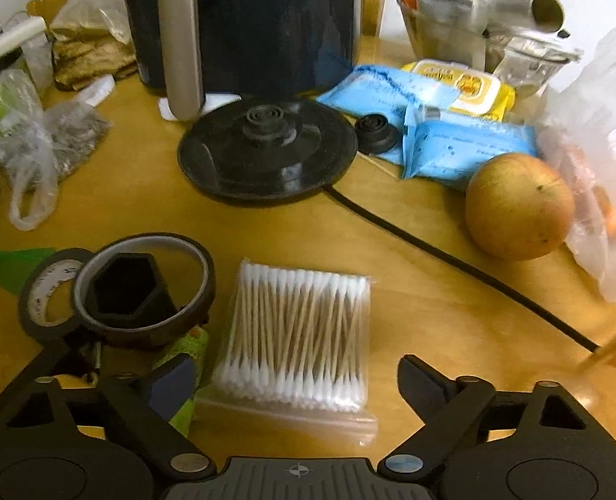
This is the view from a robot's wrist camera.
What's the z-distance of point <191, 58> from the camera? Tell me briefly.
Maybe 26.0 centimeters.
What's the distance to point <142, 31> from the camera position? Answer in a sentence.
I'd estimate 30.5 centimeters.
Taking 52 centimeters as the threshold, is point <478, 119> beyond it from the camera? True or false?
false
